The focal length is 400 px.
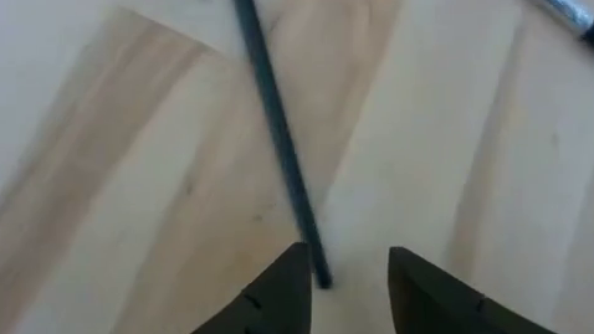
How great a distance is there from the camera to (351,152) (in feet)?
0.422

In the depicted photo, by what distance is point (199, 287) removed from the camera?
11.5 centimetres

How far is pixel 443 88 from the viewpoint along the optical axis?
0.137 metres

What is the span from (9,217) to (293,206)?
78mm

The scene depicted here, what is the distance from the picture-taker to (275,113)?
125 mm

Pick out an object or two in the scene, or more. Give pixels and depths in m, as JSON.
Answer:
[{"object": "brush", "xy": [278, 140], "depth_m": 0.124}]

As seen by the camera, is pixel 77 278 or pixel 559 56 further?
pixel 559 56

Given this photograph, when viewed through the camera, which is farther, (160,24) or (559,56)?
(559,56)

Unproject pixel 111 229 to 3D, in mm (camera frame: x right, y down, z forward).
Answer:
(-52, 18, 114)

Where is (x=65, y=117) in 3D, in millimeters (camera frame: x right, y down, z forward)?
(-65, -14, 118)

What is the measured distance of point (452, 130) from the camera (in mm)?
135

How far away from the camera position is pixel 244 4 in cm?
12.9

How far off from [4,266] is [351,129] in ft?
0.345

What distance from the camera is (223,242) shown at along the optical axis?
118mm

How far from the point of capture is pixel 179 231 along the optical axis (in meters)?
0.117

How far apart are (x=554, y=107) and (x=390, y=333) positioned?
0.101 m

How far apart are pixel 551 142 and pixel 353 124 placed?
0.074m

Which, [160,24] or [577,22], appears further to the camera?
[577,22]
